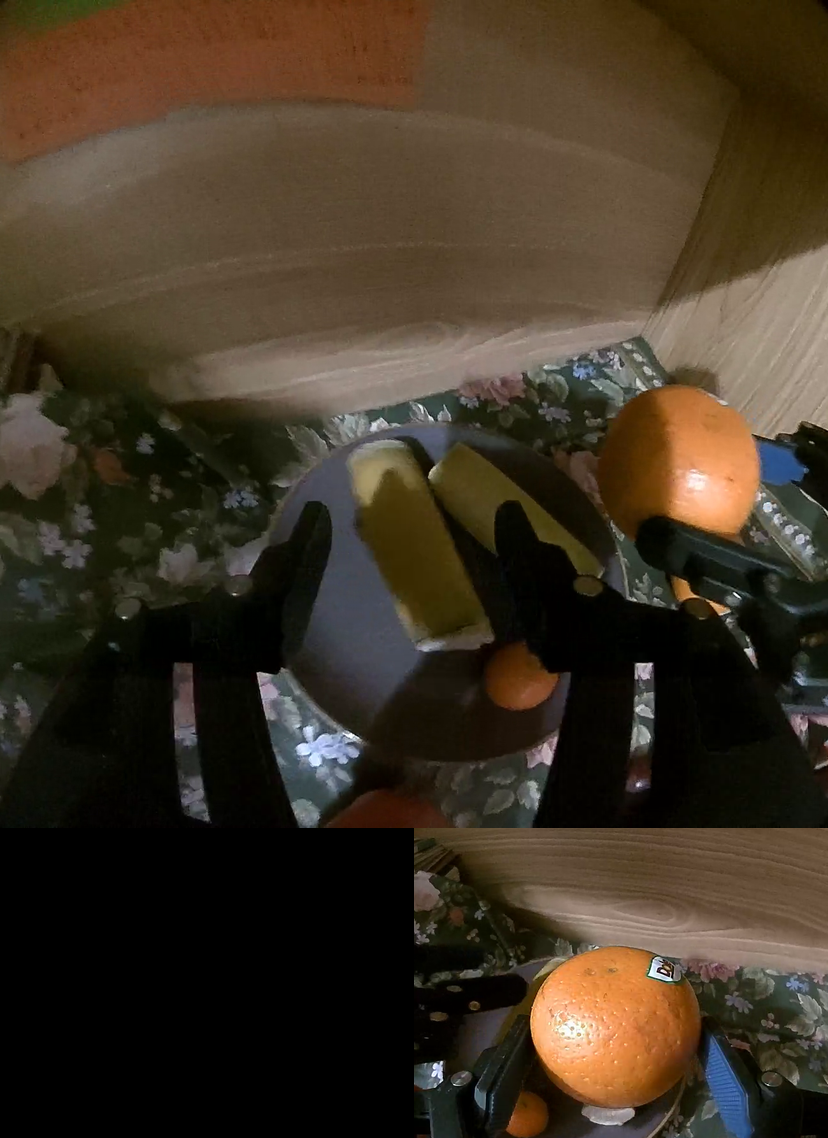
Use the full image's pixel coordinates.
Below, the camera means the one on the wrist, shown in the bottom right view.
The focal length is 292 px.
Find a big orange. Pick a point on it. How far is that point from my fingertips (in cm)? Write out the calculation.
Where the fingertips would meet: at (616, 1029), depth ≈ 12.9 cm
Big orange: at (616, 1026), depth ≈ 8.6 cm
Ahead = object depth - fingertip depth = 8.6 - 12.9 = -4.3 cm
Right of the fingertips ≈ -0.1 cm
Down from the fingertips ≈ -1.3 cm
Straight-line distance = √(ahead² + right² + down²) = √((-4.3)² + (-0.1)² + (-1.3)²) = 4.5 cm
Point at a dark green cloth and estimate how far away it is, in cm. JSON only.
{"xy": [801, 1014], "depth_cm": 22.6}
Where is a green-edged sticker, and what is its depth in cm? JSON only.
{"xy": [664, 971], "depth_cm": 10.1}
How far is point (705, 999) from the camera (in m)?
0.256
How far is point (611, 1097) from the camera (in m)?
0.088
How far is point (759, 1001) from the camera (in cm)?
24.8
